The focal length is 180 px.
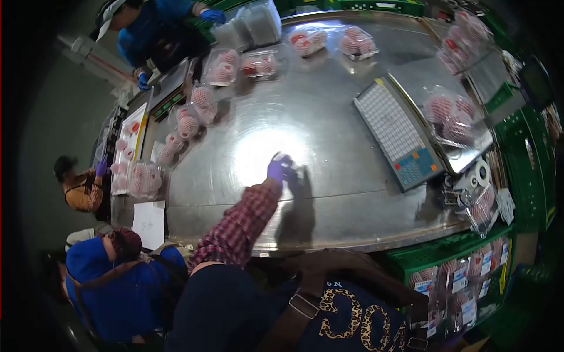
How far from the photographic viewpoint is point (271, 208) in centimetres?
39.8

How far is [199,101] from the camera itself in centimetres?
57.6

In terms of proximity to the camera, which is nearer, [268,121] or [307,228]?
[307,228]

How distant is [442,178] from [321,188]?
1.308 ft

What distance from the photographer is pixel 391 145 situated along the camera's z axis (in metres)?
0.451

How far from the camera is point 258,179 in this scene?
606 mm

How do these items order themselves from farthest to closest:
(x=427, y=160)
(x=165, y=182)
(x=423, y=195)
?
(x=165, y=182), (x=423, y=195), (x=427, y=160)

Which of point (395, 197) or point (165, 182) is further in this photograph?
point (165, 182)

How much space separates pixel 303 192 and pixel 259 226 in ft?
0.681

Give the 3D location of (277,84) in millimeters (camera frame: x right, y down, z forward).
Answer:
(-66, -397, 673)

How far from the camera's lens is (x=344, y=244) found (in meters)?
0.504

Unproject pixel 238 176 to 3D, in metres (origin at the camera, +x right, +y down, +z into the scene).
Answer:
(-0.197, -0.012, 0.618)

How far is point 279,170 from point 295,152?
14.3 cm

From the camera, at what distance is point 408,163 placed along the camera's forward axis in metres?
0.420

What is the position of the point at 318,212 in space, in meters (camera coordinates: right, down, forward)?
(0.073, 0.099, 0.534)

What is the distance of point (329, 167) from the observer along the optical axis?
1.800ft

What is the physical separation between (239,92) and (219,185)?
410 mm

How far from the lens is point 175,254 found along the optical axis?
0.516 m

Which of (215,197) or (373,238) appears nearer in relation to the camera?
(373,238)

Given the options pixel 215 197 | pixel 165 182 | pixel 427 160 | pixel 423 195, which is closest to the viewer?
pixel 427 160

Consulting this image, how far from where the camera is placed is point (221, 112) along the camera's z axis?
2.237 feet

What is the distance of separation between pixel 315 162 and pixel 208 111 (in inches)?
18.48

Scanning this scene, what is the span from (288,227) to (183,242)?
48.6 centimetres
